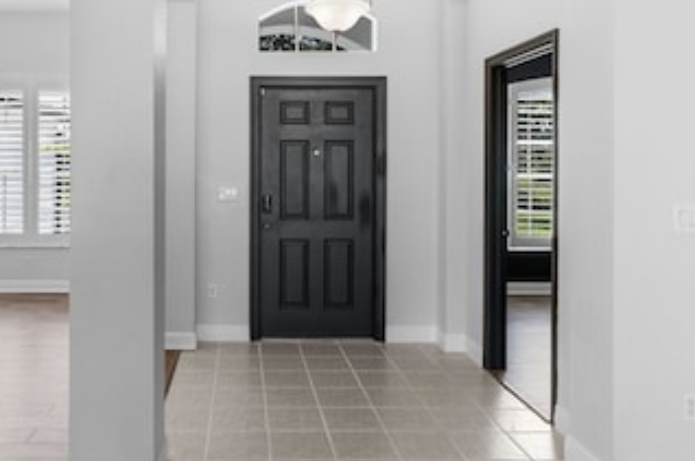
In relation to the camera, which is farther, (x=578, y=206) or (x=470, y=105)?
(x=470, y=105)

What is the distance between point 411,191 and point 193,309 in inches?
77.9

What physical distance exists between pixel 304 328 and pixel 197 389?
5.46 ft

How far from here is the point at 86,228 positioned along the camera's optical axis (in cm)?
331

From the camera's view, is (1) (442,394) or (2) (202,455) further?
(1) (442,394)

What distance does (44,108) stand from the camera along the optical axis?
8813mm

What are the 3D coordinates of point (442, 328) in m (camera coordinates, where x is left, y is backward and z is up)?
(-0.74, -6.48, -0.77)

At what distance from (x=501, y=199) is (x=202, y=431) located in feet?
8.60

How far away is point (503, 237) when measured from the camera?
5.64 meters

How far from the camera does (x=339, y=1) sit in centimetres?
494

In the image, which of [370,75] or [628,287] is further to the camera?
[370,75]

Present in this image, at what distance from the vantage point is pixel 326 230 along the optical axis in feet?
21.5

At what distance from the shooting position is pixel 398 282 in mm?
6574

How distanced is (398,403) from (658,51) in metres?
2.49

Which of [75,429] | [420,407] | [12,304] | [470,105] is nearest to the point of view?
[75,429]

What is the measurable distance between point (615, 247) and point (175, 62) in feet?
12.5

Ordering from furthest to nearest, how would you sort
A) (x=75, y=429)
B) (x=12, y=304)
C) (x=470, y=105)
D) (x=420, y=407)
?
(x=12, y=304) > (x=470, y=105) > (x=420, y=407) > (x=75, y=429)

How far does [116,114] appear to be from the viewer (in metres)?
3.29

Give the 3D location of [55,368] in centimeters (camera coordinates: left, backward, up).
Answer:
(208, -563, -98)

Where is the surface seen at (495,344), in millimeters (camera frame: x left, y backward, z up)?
(-1009, -5723, -780)

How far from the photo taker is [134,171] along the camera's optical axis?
130 inches

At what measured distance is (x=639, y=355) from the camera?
351cm

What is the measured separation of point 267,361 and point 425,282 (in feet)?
4.96
